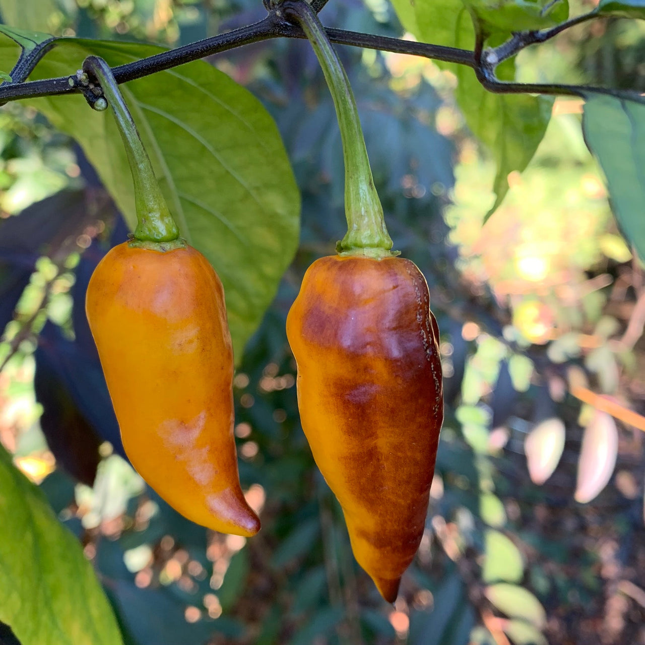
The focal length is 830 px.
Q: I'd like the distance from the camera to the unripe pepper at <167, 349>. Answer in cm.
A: The camera is 14 centimeters from the unripe pepper at <167, 349>.
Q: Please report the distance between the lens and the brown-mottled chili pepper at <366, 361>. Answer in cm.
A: Close to 13 centimeters.
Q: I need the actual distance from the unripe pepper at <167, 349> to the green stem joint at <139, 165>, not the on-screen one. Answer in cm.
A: Approximately 3 centimeters.
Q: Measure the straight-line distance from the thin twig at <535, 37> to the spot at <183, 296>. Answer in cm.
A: My estimate is 8 centimeters.
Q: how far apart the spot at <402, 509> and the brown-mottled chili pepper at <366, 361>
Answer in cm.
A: The distance is about 3 centimeters.
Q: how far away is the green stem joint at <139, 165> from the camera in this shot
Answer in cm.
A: It's about 14 centimeters away.
